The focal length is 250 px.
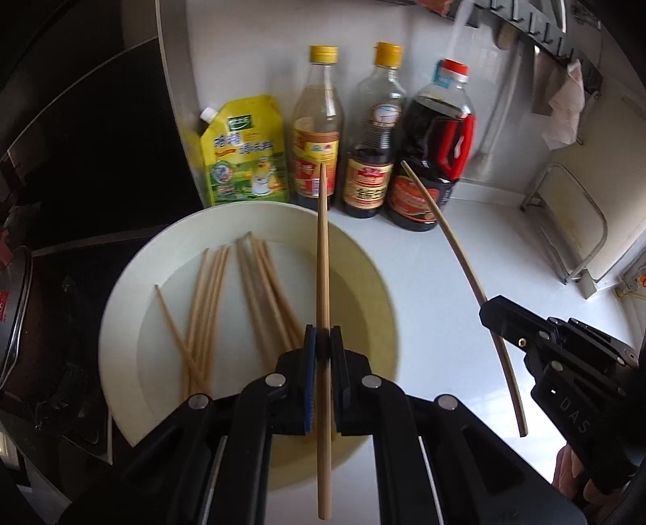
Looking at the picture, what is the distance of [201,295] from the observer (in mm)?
258

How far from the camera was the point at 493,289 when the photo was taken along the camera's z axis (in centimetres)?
31.0

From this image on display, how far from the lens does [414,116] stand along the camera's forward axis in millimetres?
246

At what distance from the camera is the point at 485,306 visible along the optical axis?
13.2 centimetres

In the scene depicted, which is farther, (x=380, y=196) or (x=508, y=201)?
(x=508, y=201)

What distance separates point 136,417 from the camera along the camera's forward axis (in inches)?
5.89

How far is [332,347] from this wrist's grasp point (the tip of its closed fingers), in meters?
0.028

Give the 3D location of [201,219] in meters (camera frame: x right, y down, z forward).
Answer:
(-0.142, -0.060, 0.261)

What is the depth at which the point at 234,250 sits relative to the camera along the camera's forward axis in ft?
0.967

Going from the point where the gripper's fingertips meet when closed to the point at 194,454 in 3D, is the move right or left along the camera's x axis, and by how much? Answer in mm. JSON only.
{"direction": "left", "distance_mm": 34}

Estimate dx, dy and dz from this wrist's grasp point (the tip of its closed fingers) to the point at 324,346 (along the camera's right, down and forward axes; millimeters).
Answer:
(1, 2, -16)

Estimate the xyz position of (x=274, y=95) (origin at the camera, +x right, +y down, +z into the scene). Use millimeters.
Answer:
(-67, -243, 279)

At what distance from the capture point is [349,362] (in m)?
0.093

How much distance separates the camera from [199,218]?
259 mm

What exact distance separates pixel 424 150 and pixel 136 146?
0.377 metres

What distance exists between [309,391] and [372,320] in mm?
175

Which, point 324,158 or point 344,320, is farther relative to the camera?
point 324,158

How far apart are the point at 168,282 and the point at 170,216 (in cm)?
12.6

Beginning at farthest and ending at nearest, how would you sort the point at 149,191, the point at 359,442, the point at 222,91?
the point at 149,191 → the point at 222,91 → the point at 359,442

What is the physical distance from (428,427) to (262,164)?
14.35 inches

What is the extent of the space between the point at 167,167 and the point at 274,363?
281 mm

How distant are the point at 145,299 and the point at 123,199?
181 mm

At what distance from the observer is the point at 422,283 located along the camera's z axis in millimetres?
312

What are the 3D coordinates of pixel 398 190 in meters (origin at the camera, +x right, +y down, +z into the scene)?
(0.110, -0.115, 0.332)

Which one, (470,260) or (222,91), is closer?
(222,91)

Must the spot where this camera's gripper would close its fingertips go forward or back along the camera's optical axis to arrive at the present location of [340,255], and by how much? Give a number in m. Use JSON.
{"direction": "forward", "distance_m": 0.136}

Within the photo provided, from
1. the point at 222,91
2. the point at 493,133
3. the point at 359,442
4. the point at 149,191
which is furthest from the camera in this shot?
the point at 493,133
